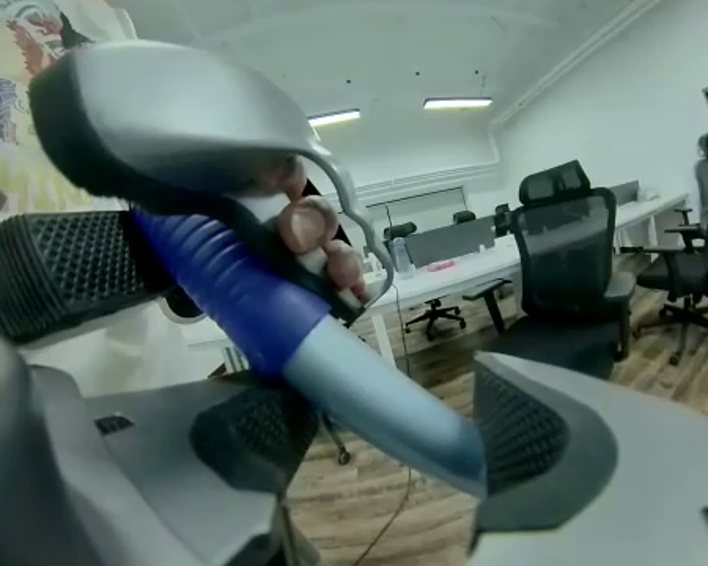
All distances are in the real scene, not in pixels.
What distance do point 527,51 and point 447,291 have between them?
14.738ft

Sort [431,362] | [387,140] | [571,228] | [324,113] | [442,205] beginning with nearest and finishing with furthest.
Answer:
[571,228], [431,362], [324,113], [387,140], [442,205]

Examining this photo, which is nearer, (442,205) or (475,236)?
(475,236)

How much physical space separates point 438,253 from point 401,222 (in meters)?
3.542

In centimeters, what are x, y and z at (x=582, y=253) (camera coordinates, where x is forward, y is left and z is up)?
(84.9, -111.6, 9.8)

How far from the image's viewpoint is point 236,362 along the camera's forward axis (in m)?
1.929

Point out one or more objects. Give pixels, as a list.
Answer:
- paler shaft (372, 396)

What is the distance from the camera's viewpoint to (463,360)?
2003 millimetres

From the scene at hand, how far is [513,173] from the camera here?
3977 mm

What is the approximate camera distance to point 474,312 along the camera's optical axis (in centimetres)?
281.8

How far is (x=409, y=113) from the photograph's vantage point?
157.21 inches

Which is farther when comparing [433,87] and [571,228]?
[433,87]

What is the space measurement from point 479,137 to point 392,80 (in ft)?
7.942

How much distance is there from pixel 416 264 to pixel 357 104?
3.674 m

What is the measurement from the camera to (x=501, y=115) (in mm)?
3568

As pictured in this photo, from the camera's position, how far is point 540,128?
2894 millimetres

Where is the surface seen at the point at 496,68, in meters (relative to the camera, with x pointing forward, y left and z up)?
(2.635, -2.423, 3.712)

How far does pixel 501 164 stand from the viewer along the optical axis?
4.258 m
